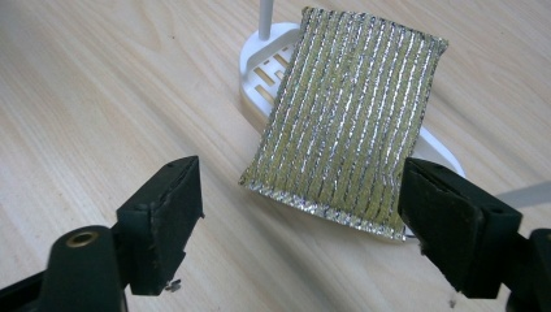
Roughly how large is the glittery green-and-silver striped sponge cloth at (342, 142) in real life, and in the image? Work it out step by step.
Actual size ≈ 12.0 cm
Opposite edges: (319, 214), (384, 20)
Size in pixels = √((384 − 319)² + (214 − 20)²) = 205 px
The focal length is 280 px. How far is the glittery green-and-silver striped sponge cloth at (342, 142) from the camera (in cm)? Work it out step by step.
Depth = focal length × actual size ÷ size in pixels = 280 × 12.0 ÷ 205 = 16.4 cm
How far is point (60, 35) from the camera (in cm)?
20.7
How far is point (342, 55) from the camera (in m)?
0.166
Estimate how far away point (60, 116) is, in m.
0.185
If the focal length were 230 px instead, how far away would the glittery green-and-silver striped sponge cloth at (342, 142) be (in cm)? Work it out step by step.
Depth = focal length × actual size ÷ size in pixels = 230 × 12.0 ÷ 205 = 13.5 cm
